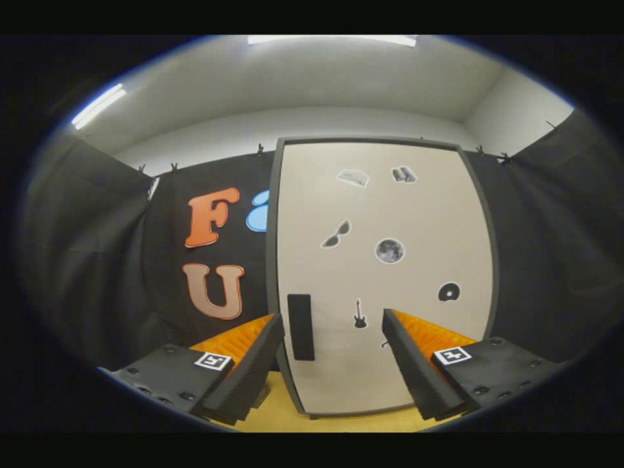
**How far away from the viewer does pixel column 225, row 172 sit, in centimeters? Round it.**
Around 102 cm.

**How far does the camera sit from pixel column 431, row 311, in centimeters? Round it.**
Around 26 cm.

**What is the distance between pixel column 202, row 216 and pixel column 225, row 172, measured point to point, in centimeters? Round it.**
Around 29 cm.

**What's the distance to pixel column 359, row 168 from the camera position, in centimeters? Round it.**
Around 33 cm.

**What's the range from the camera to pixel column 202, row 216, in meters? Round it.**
Around 0.94 m.

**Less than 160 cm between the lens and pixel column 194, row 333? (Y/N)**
Y.

